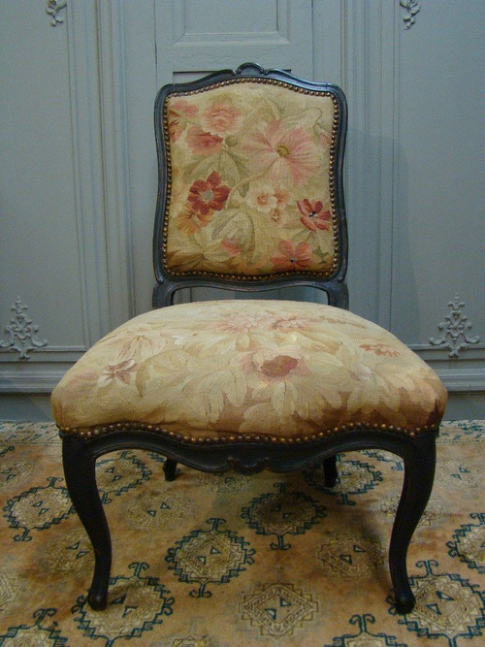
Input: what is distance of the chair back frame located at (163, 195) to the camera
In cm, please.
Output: 181cm
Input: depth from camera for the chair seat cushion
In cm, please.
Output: 133cm
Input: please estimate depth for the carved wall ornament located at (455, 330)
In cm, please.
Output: 219cm
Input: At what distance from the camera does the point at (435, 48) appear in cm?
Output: 205cm
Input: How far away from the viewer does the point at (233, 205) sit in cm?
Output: 178cm
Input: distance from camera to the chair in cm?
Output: 138cm
